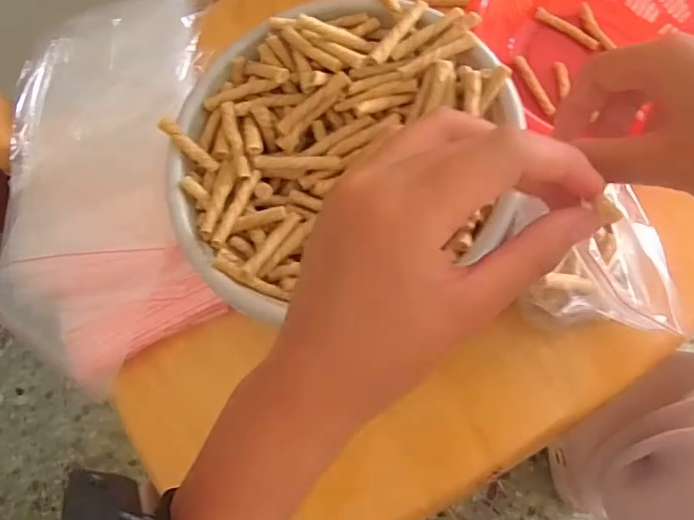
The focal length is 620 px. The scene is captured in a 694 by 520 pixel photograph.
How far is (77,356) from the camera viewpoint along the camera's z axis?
0.36 metres

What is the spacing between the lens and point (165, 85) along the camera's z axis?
0.39 m

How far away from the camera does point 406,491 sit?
0.34 meters

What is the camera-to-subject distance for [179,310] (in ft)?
1.18

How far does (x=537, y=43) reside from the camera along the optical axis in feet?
1.25

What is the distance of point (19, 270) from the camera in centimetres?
37.4

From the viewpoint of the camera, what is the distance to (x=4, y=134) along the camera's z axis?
389mm

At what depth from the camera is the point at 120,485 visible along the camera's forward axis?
203mm
